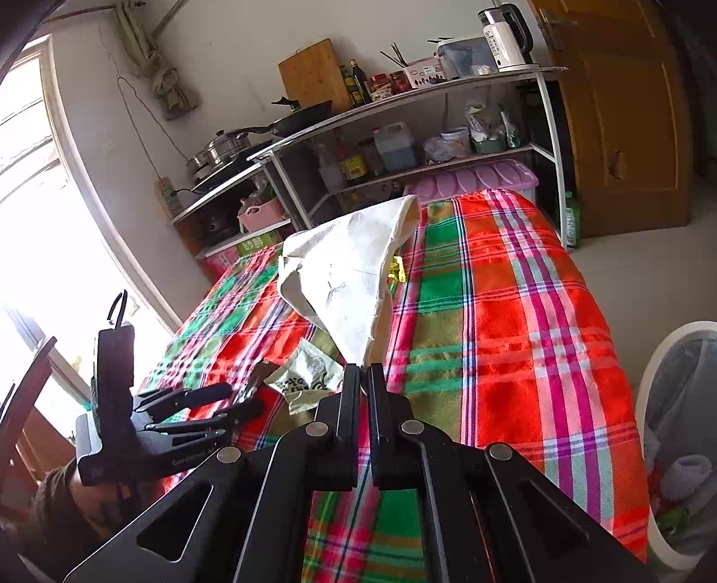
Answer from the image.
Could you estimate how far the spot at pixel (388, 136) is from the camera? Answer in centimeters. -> 107.0 centimeters
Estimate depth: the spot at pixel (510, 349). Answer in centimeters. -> 17.7 centimeters
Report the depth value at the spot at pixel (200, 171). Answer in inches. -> 47.1 inches
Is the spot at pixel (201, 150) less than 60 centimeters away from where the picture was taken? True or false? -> False
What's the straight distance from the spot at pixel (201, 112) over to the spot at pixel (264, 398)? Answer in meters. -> 1.749 meters
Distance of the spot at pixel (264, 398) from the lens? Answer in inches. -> 9.2 inches
